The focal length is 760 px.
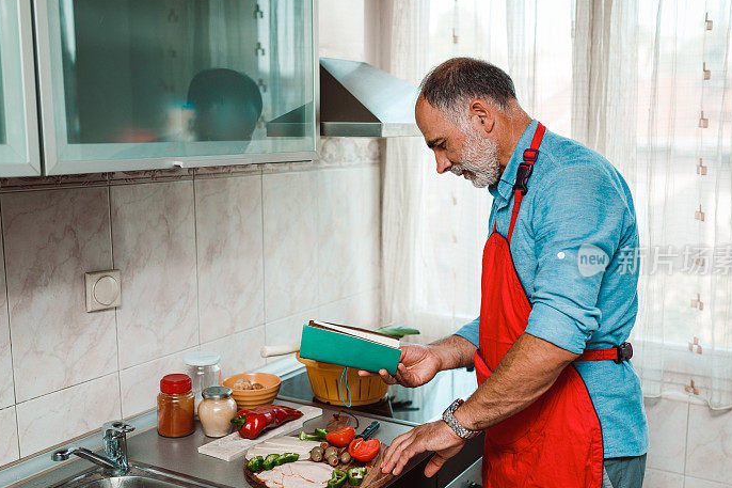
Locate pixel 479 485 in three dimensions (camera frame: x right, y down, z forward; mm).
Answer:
(303, 644, 2010)

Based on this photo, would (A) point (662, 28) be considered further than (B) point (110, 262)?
Yes

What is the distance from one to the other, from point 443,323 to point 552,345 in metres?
1.37

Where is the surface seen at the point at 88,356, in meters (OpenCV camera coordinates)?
(-0.63, 0.26, 1.74)

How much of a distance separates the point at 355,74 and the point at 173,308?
31.8 inches

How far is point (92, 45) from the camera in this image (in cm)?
129

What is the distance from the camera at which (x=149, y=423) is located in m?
1.88

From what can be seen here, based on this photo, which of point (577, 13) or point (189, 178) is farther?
point (577, 13)

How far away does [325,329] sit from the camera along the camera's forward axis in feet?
5.72

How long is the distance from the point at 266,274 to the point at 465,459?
0.80 metres

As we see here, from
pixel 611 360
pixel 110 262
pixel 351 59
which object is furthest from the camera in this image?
pixel 351 59

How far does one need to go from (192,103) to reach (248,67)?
20 cm

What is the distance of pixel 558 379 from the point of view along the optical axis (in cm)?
151

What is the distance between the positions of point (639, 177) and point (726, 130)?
0.89 feet

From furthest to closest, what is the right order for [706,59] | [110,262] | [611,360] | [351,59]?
[351,59] → [706,59] → [110,262] → [611,360]

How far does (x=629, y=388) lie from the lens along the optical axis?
5.01 ft

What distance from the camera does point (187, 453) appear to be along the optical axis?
67.9 inches

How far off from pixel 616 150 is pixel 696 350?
66 centimetres

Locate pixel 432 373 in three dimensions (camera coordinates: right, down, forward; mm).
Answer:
(161, 312, 1827)

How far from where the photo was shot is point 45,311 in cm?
165

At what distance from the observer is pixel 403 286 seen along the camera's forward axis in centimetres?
276

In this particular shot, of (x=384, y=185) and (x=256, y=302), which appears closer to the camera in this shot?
(x=256, y=302)

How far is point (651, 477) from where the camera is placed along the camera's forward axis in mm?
2467
